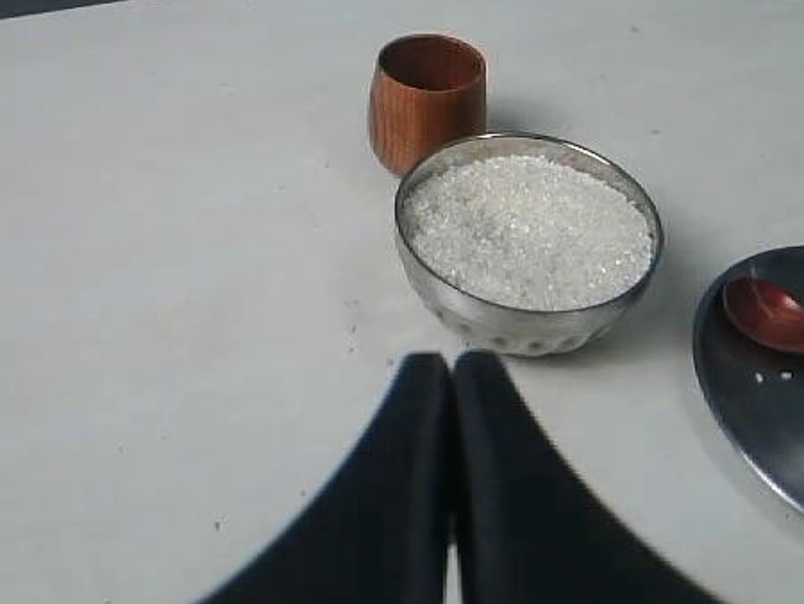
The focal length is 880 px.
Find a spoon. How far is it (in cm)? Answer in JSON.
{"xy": [762, 310], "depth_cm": 48.6}
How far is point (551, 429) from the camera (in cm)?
43.6
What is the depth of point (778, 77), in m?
0.71
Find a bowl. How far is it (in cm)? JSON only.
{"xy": [497, 327], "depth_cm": 41.7}
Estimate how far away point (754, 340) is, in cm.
47.8
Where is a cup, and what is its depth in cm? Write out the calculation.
Location: (445, 65)
Opposite edges: (370, 104), (485, 104)
Span in the image = 485 − 370 = 115 px
Actual span ≈ 7.0 cm
Depth = focal length × actual span / span in the image = 880 × 7.0 / 115 = 53.6 cm
